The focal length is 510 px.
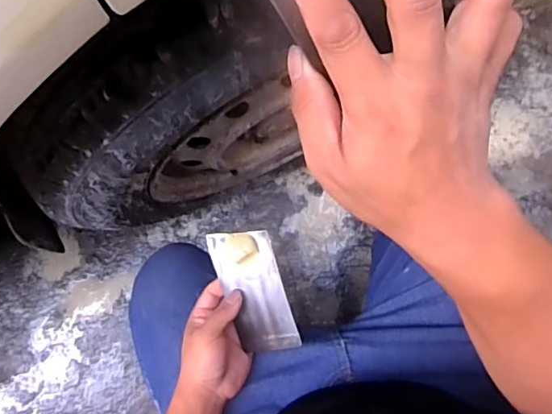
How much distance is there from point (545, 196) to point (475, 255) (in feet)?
2.46

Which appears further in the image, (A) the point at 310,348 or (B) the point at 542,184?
(B) the point at 542,184

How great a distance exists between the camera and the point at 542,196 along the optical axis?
906mm

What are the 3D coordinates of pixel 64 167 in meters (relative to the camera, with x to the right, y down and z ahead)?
(-0.187, -0.034, 0.444)

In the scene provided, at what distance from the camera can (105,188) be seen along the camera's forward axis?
484mm

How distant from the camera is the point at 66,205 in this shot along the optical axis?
20.13 inches

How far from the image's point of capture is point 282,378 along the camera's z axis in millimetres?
558

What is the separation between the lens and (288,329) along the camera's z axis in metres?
0.54

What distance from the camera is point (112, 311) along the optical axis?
0.94 metres

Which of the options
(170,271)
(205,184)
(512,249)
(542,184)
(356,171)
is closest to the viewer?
(356,171)

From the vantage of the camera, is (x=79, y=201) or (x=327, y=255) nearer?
(x=79, y=201)

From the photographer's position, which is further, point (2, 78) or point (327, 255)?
point (327, 255)

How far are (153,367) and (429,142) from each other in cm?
50.9

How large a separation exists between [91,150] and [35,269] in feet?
2.10

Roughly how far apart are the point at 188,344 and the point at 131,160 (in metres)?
0.21

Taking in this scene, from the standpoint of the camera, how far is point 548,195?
906 millimetres

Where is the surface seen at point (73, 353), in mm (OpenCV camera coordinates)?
(-374, 271, 930)

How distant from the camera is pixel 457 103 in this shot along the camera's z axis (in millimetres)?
228

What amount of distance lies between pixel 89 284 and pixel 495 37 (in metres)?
0.88

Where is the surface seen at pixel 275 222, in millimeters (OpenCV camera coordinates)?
(-2, 29, 934)

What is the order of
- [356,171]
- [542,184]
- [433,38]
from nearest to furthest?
[433,38]
[356,171]
[542,184]

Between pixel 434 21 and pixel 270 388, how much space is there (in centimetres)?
45.2

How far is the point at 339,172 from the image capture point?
0.24 metres
